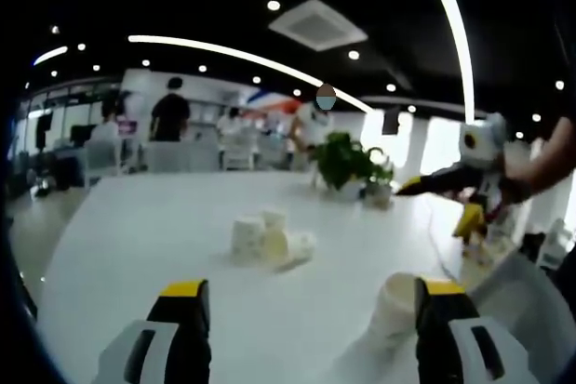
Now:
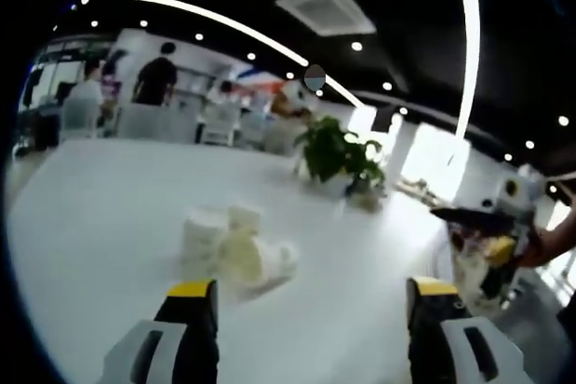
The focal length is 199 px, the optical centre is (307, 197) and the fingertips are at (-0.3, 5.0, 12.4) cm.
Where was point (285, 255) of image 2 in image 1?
[304, 240]
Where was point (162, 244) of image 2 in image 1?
[210, 246]
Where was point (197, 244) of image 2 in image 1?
[246, 234]
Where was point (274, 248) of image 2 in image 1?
[296, 236]
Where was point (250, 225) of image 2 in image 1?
[279, 223]
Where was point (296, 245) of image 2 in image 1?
[316, 235]
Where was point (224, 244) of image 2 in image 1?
[263, 235]
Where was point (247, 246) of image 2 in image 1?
[278, 236]
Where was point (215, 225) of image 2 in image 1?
[256, 221]
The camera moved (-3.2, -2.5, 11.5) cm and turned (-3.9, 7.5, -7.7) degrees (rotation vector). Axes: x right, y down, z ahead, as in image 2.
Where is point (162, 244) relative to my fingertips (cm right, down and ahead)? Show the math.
In image 1: (210, 246)
Lens distortion: too large to triangulate
Estimated depth: about 22.7 cm
Right of the camera: about -21.3 cm
Down from the camera: about 6.8 cm
From the fingertips = (right, down, depth) - fingertips = (-21.3, 6.8, 22.7) - (-0.3, 5.0, 12.4) = (-21.0, 1.8, 10.3) cm
Would closing now pinch that exact spot? no
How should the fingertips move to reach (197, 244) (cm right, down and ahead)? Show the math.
In image 1: (246, 234)
Lens distortion: too large to triangulate
Estimated depth: about 18.9 cm
Right of the camera: about -12.1 cm
Down from the camera: about 5.1 cm
From the fingertips = (right, down, depth) - fingertips = (-12.1, 5.1, 18.9) - (-0.3, 5.0, 12.4) = (-11.8, 0.1, 6.5) cm
Would closing now pinch that exact spot? no
